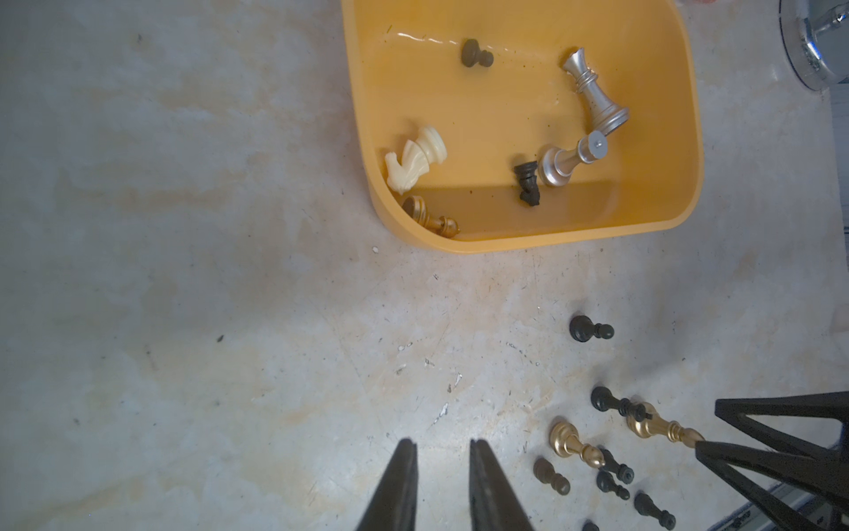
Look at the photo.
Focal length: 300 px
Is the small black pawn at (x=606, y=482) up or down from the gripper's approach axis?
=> down
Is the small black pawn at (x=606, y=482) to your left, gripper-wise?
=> no
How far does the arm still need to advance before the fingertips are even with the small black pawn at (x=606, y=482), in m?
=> 0.088
